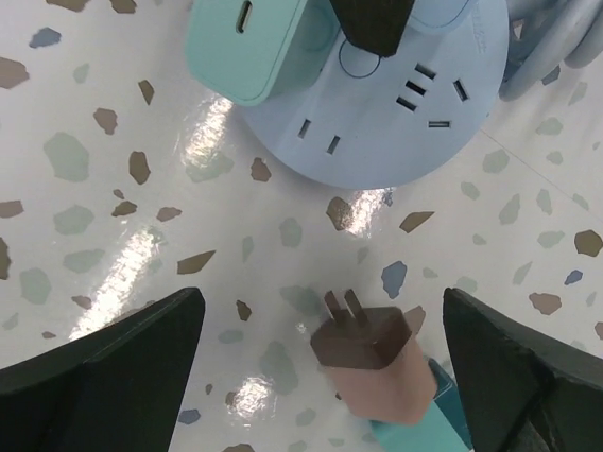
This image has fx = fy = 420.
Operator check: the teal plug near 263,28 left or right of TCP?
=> My answer: left.
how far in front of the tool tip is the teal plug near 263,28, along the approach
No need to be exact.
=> 25 millimeters from the fingertips.
